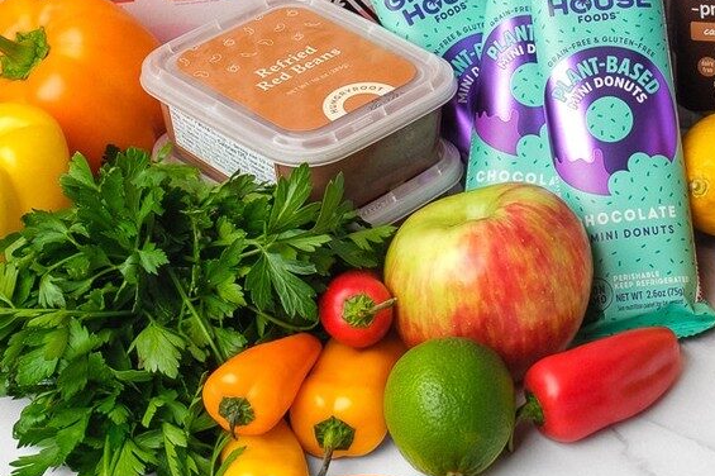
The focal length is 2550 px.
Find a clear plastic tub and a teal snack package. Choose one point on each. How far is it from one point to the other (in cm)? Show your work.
Clear plastic tub: pixel (301, 95), depth ≈ 107.8 cm
Teal snack package: pixel (615, 110), depth ≈ 107.6 cm
Offset in the image plane ≈ 13.3 cm
Depth offset = 107.8 - 107.6 = 0.2 cm
Distance = √(offset in the image plane² + depth offset²) = √(13.3² + 0.2²) = 13.3 cm
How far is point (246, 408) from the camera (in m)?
0.97
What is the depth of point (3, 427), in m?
1.03
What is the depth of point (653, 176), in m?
1.07
